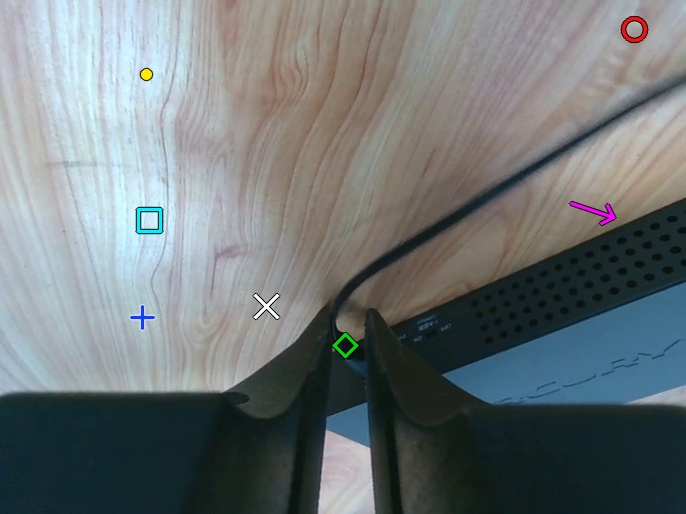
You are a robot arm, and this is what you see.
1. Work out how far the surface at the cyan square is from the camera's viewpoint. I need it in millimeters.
107 millimetres
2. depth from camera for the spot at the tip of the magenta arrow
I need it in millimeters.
131 millimetres
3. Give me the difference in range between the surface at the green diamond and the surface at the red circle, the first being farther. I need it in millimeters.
61 millimetres
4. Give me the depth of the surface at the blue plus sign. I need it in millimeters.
136 millimetres
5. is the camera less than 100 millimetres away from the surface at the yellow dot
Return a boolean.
true
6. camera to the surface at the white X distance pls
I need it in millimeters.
141 millimetres
